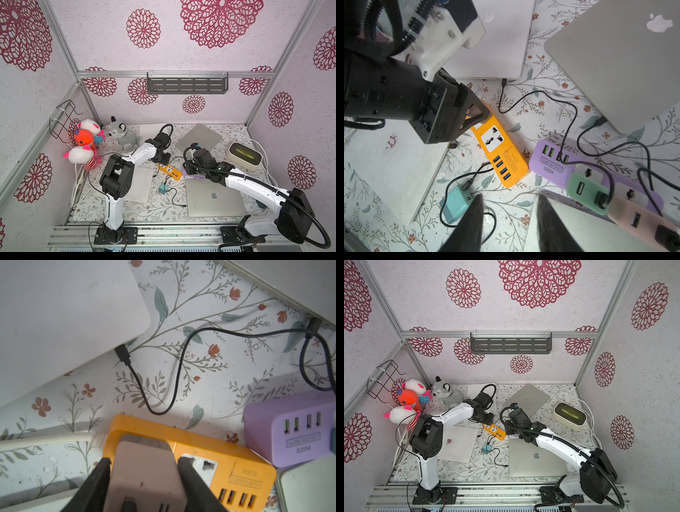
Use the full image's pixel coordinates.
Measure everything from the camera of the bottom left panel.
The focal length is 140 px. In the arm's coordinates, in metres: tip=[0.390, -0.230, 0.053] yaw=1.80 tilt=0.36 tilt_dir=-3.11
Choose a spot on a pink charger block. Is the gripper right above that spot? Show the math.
Pink charger block: at (145, 483)
Spot straight below the gripper: (148, 464)
Error right in the picture ≈ -0.004 m
Error up in the picture ≈ 0.011 m, after correcting for the viewing angle (in raw pixels, the point is below the landing spot)
Picture right, in the arm's axes = (cos(yaw), sin(yaw)) = (cos(1.80), sin(1.80)) = (-0.227, 0.974)
Picture up, in the arm's axes = (-sin(yaw), cos(yaw)) = (-0.974, -0.227)
Move = error right × picture right + error up × picture up = -0.004 × (-0.227, 0.974) + 0.011 × (-0.974, -0.227) = (-0.010, -0.006) m
Target = tip + move = (0.390, -0.230) + (-0.010, -0.006) = (0.380, -0.236) m
Distance to move = √((-0.010)² + (-0.006)²) = 0.012 m
Lined up (within 0.02 m)? 0.012 < 0.02, so yes
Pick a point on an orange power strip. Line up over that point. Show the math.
Orange power strip: at (228, 462)
Spot straight below the gripper: (148, 464)
Error right in the picture ≈ 0.071 m
Error up in the picture ≈ -0.017 m
Picture right, in the arm's axes = (cos(yaw), sin(yaw)) = (cos(1.80), sin(1.80)) = (-0.227, 0.974)
Picture up, in the arm's axes = (-sin(yaw), cos(yaw)) = (-0.974, -0.227)
Move = error right × picture right + error up × picture up = 0.071 × (-0.227, 0.974) + (-0.017) × (-0.974, -0.227) = (0.000, 0.073) m
Target = tip + move = (0.390, -0.230) + (0.000, 0.073) = (0.390, -0.157) m
Distance to move = √(0.000² + 0.073²) = 0.073 m
Already lined up (within 0.02 m)? 0.073 ≥ 0.02, so no
